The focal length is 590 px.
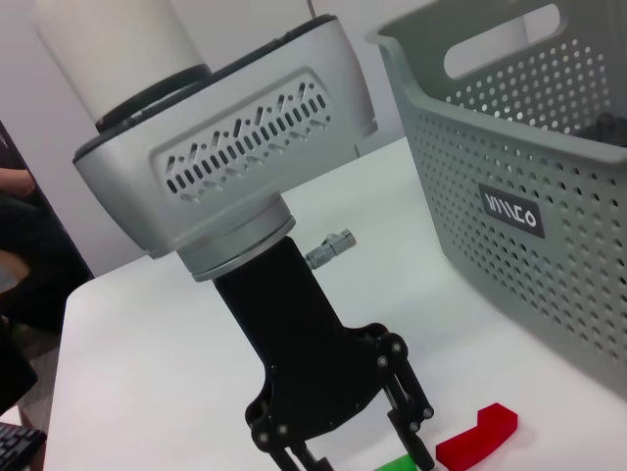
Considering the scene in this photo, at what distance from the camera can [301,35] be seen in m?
0.23

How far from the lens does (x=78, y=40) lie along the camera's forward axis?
0.23 meters

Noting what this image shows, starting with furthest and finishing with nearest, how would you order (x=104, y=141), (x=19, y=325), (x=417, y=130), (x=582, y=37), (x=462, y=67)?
(x=19, y=325), (x=462, y=67), (x=582, y=37), (x=417, y=130), (x=104, y=141)

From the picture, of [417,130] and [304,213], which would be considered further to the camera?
[304,213]

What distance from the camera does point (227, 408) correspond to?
1.412 ft

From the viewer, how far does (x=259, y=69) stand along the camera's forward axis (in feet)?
0.73

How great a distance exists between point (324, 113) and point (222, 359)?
303mm

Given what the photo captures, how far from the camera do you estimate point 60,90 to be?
0.70m

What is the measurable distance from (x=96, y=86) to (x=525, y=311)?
0.915ft

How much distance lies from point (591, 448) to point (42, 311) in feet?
7.21

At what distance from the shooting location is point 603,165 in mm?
240

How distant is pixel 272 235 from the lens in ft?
0.83

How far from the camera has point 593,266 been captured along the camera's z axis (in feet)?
0.94

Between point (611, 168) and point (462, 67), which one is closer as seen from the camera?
point (611, 168)

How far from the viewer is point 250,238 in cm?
24.8

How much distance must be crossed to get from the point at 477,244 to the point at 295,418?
0.617 ft

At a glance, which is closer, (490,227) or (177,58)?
(177,58)

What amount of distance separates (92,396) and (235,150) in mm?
359

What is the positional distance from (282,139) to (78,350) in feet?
1.44

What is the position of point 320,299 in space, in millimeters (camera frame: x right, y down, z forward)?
(1, 28, 271)

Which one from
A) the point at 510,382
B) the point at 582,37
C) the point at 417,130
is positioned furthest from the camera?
the point at 582,37

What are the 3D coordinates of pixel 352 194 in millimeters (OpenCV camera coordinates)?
(38, -51, 681)

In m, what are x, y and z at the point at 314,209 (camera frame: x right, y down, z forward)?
(-0.005, -0.034, 0.681)
